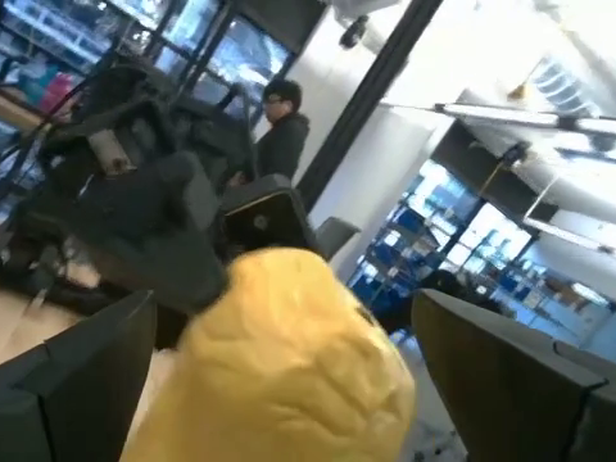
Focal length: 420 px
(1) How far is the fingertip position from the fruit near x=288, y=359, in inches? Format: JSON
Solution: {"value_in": 0.5}
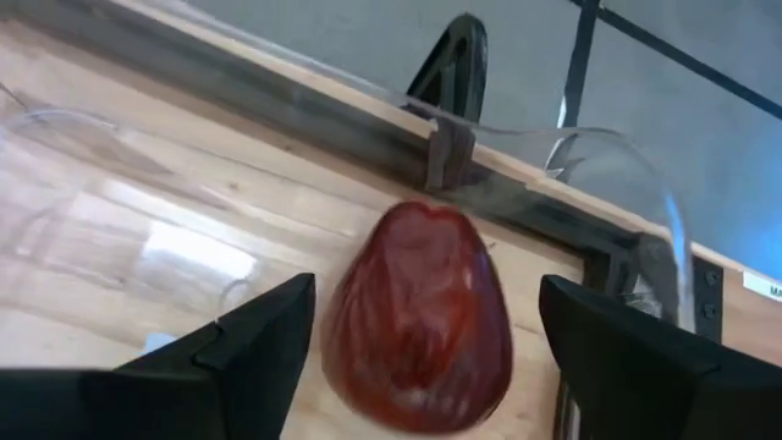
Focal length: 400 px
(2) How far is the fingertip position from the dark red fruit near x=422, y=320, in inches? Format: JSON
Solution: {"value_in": 1.1}
